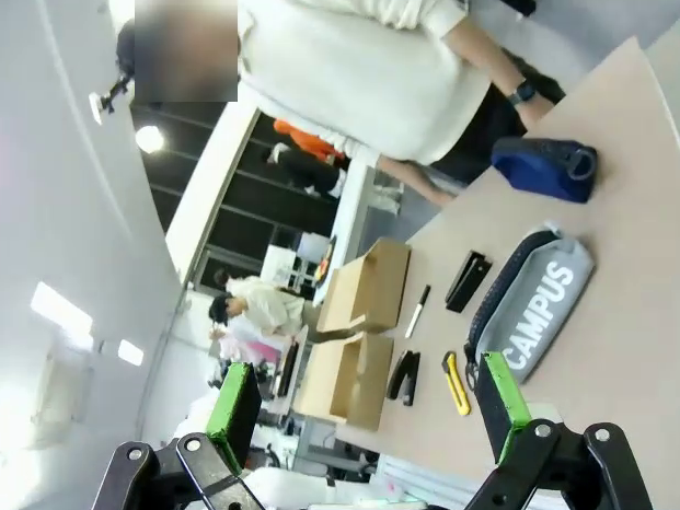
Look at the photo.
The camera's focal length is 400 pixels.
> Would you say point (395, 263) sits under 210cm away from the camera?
Yes.
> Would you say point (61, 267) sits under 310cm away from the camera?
Yes.
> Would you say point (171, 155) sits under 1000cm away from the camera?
Yes.
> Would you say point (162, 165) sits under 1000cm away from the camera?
Yes.
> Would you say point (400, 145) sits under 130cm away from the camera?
Yes.
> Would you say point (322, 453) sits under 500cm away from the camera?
Yes.
